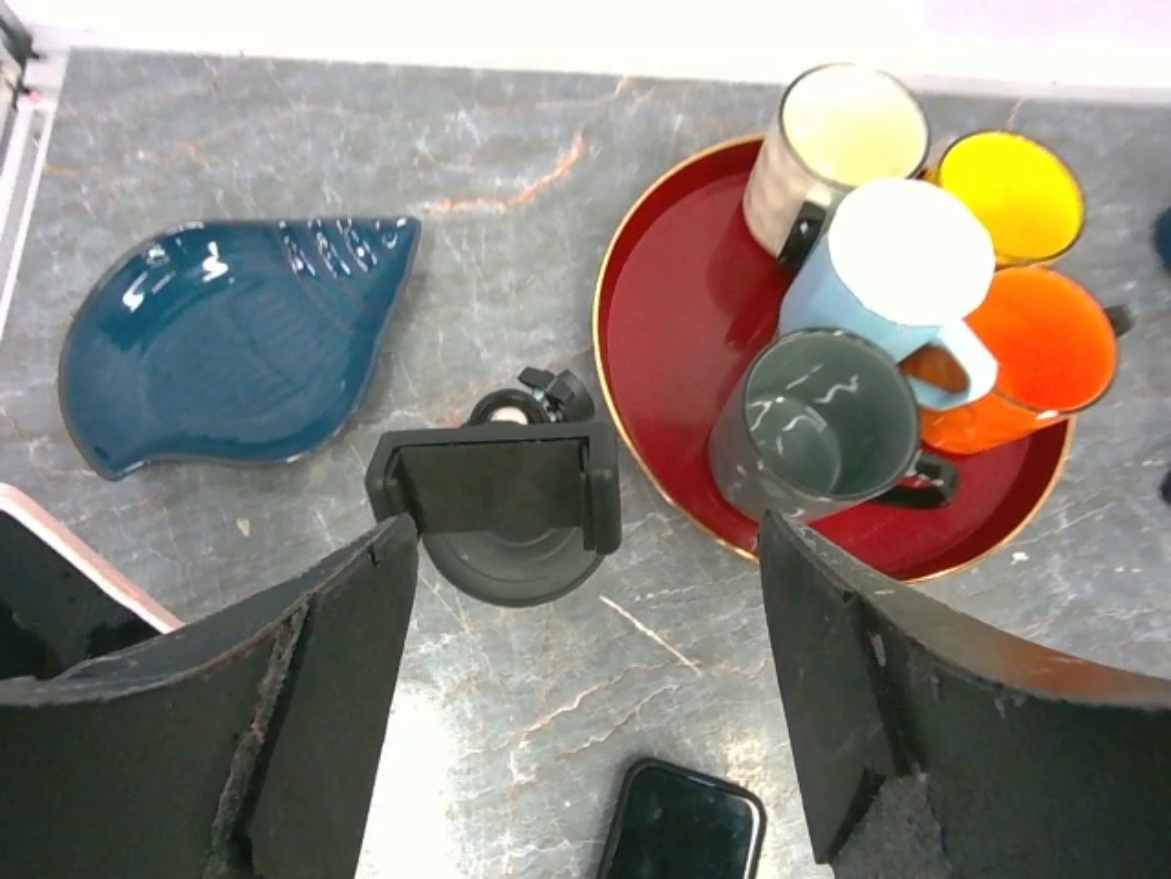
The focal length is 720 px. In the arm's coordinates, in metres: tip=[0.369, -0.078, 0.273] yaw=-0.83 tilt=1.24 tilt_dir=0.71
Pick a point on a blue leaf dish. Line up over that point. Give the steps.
Blue leaf dish: at (225, 343)
Going straight down, the gripper lands at: (548, 644)
Gap right in the image ≈ -0.189 m
Gap up in the image ≈ 0.162 m
Image right, in the arm's axes = (cos(yaw), sin(yaw)) = (cos(-0.83), sin(-0.83)) = (0.675, -0.738)
Image up, in the arm's axes = (-sin(yaw), cos(yaw)) = (0.738, 0.675)
Move = gap right × image right + gap up × image up = -0.189 × (0.675, -0.738) + 0.162 × (0.738, 0.675) = (-0.008, 0.249) m
Target = tip + move = (0.369, -0.078) + (-0.008, 0.249) = (0.361, 0.171) m
Length of the move = √((-0.008)² + 0.249²) = 0.249 m
Lined up before the move (within 0.02 m)? 0.249 ≥ 0.02, so no
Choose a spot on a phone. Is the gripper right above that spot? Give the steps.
Phone: at (685, 824)
Going straight down, the gripper lands at: (548, 644)
Gap right in the image ≈ 0.070 m
Gap up in the image ≈ -0.088 m
Image right, in the arm's axes = (cos(yaw), sin(yaw)) = (cos(-0.83), sin(-0.83)) = (0.675, -0.738)
Image up, in the arm's axes = (-sin(yaw), cos(yaw)) = (0.738, 0.675)
Move = gap right × image right + gap up × image up = 0.070 × (0.675, -0.738) + (-0.088) × (0.738, 0.675) = (-0.018, -0.111) m
Target = tip + move = (0.369, -0.078) + (-0.018, -0.111) = (0.351, -0.189) m
Length of the move = √((-0.018)² + (-0.111)²) = 0.112 m
Lined up (within 0.02 m)? 0.112 ≥ 0.02, so no
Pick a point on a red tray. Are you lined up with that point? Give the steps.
Red tray: at (688, 293)
Going straight down, the gripper lands at: (548, 644)
Gap right in the image ≈ 0.084 m
Gap up in the image ≈ 0.217 m
Image right, in the arm's axes = (cos(yaw), sin(yaw)) = (cos(-0.83), sin(-0.83)) = (0.675, -0.738)
Image up, in the arm's axes = (-sin(yaw), cos(yaw)) = (0.738, 0.675)
Move = gap right × image right + gap up × image up = 0.084 × (0.675, -0.738) + 0.217 × (0.738, 0.675) = (0.217, 0.084) m
Target = tip + move = (0.369, -0.078) + (0.217, 0.084) = (0.586, 0.006) m
Length of the move = √(0.217² + 0.084²) = 0.233 m
Lined up (within 0.02 m)? 0.233 ≥ 0.02, so no
